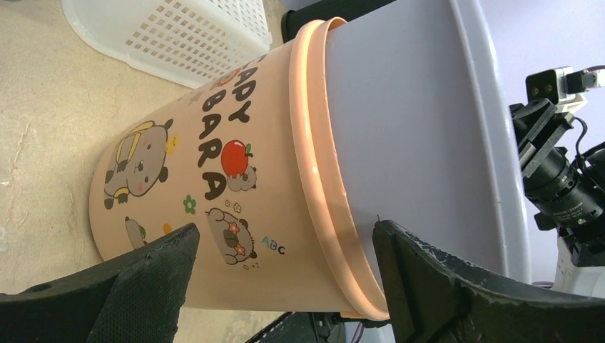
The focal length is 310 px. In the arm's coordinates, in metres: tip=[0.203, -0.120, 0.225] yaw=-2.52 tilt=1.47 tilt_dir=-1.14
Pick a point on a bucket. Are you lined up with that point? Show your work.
Bucket: pixel (263, 218)
Going straight down, the gripper lands at: (291, 226)
Error right in the picture ≈ -0.003 m
Error up in the picture ≈ 0.007 m
Picture right, in the arm's axes = (cos(yaw), sin(yaw)) = (cos(-2.52), sin(-2.52)) = (-0.813, -0.582)
Picture up, in the arm's axes = (-sin(yaw), cos(yaw)) = (0.582, -0.813)
Move = error right · picture right + error up · picture up = -0.003 · (-0.813, -0.582) + 0.007 · (0.582, -0.813) = (0.007, -0.004) m
Target = tip + move = (0.203, -0.120) + (0.007, -0.004) = (0.210, -0.124) m
Length of the move = √(0.007² + (-0.004)²) = 0.008 m
Lined up (within 0.02 m)? 0.008 < 0.02, so yes
